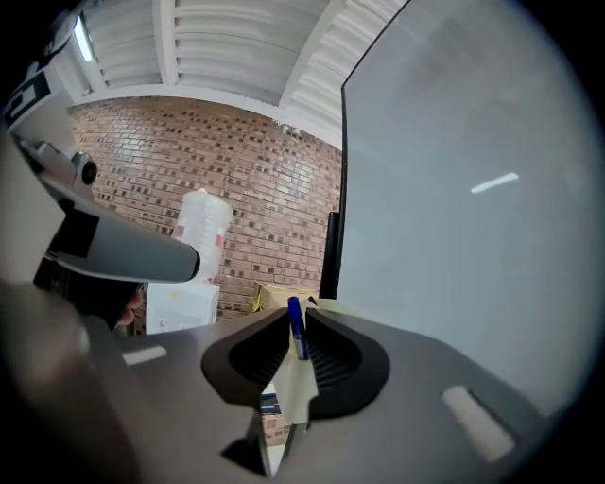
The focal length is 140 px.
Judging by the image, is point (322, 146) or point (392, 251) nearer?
point (392, 251)

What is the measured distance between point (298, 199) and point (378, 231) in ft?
3.553

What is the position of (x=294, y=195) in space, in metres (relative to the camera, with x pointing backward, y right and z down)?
(-1.197, -0.064, -0.383)

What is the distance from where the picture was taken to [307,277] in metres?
1.131

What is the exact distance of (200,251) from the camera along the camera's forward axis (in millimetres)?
595

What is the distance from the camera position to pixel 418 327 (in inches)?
3.95

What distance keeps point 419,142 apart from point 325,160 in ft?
4.884

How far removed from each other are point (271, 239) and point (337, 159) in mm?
1217

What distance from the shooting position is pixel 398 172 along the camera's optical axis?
6.28 inches

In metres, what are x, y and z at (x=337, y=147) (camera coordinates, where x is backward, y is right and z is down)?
(-1.535, 0.426, -1.114)

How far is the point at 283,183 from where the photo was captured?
3.824 feet

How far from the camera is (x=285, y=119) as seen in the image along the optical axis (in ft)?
4.216

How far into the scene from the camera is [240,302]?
89.7 centimetres

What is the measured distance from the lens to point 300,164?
4.155 feet

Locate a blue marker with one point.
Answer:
(297,330)

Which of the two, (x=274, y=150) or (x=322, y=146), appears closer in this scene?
(x=274, y=150)

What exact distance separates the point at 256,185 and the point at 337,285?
1059 mm

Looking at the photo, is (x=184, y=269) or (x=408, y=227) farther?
(x=408, y=227)
